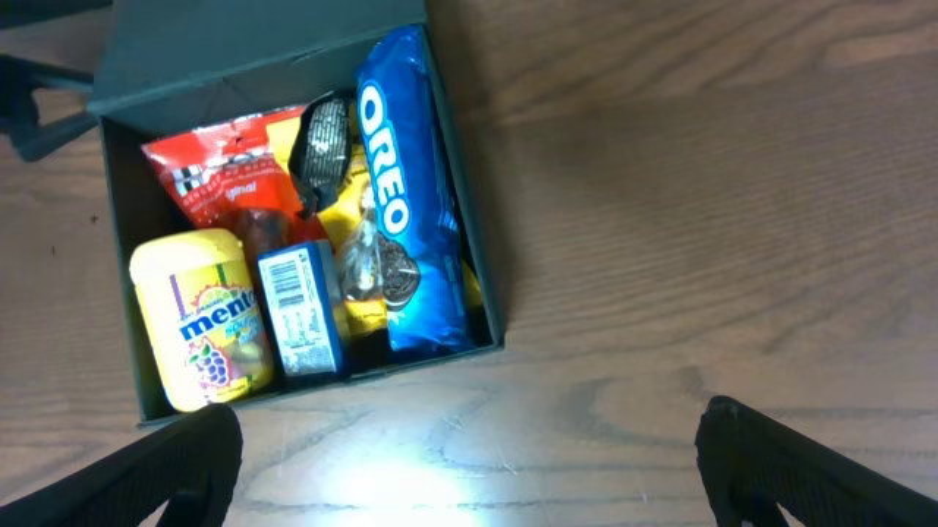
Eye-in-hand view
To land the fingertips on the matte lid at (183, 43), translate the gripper 16.3 cm to the left, 7.3 cm up and 22.6 cm forward.
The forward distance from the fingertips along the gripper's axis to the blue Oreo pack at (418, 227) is 15.2 cm.
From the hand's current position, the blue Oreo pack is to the left.
